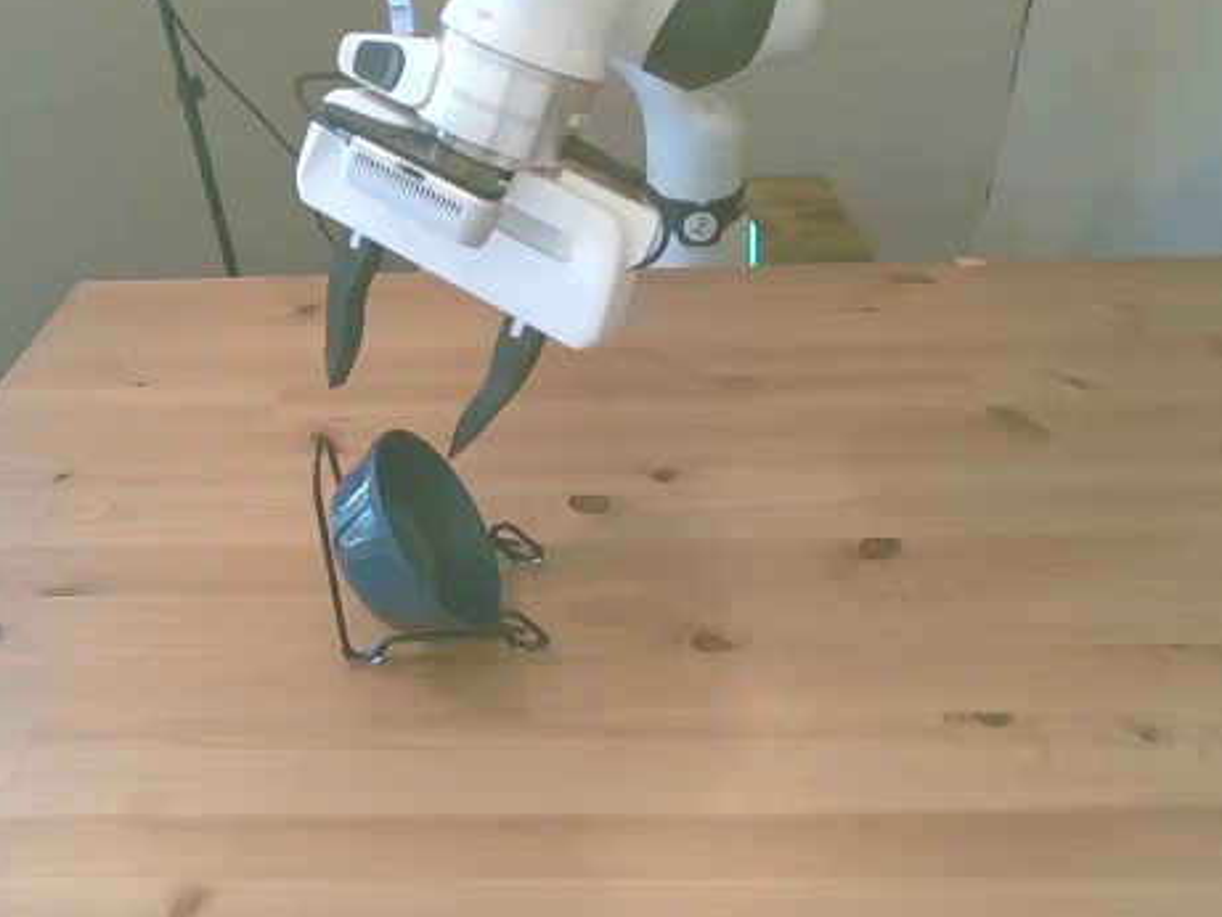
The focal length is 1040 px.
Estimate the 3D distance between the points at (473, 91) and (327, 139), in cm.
11.1
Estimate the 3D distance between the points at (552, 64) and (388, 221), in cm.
13.1
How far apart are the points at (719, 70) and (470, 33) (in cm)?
16.0
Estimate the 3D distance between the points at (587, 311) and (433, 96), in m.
0.130
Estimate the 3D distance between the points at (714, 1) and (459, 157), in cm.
16.2
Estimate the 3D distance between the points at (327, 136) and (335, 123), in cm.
0.9
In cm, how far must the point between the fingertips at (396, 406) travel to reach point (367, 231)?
10.4
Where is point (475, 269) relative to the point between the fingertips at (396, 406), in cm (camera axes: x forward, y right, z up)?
-6.4, 5.1, 7.6
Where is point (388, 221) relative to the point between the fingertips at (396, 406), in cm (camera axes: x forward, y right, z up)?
-4.6, 0.2, 10.3
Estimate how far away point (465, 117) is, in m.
0.503
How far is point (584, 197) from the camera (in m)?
0.514
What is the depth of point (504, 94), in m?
0.495
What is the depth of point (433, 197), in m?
0.549
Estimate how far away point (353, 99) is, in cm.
54.8
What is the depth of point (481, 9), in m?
0.491
